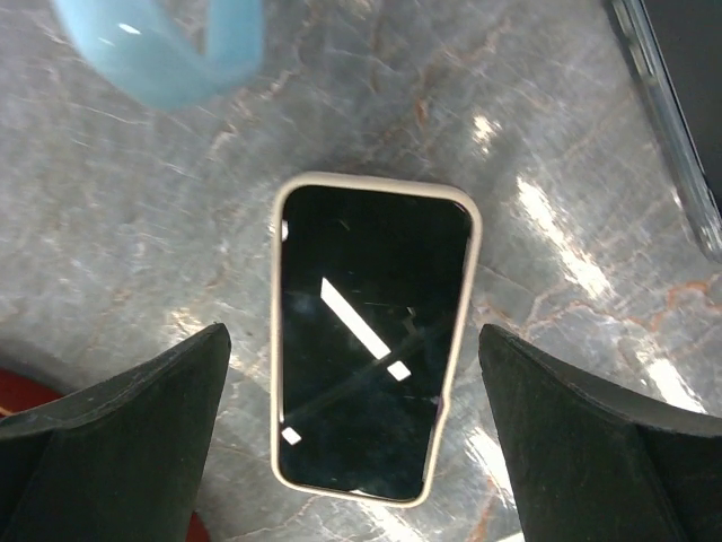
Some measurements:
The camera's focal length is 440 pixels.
* **remaining stroke from the gripper tips to the phone at 377,254:** 3.0 centimeters
* **approach-axis distance from the gripper tips to the red plate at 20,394:** 1.2 centimeters
* **tool tip to the light blue mug:** 10.6 centimeters
* **hand lateral shift for the red plate:** left by 16.2 centimeters
